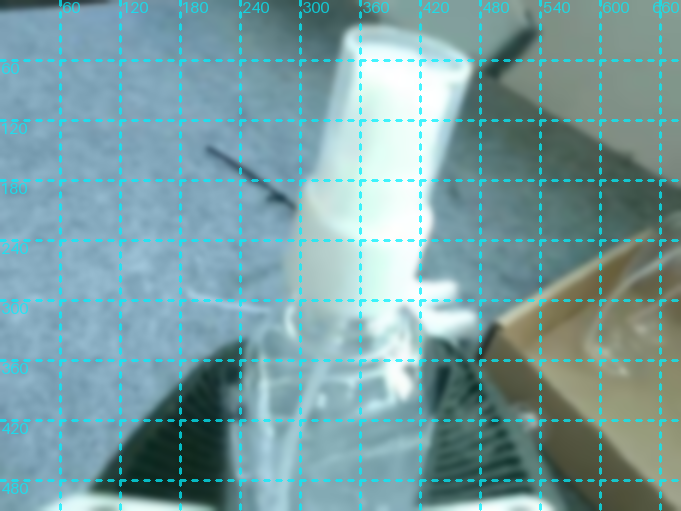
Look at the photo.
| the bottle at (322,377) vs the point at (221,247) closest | bottle at (322,377) |
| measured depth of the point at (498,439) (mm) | 88 |
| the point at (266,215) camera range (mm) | 330 |
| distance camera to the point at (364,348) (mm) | 107 |
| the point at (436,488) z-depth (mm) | 81 |
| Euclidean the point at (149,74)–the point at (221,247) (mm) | 229 |
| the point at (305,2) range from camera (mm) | 626 |
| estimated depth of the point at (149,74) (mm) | 446 |
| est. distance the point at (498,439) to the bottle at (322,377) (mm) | 38 |
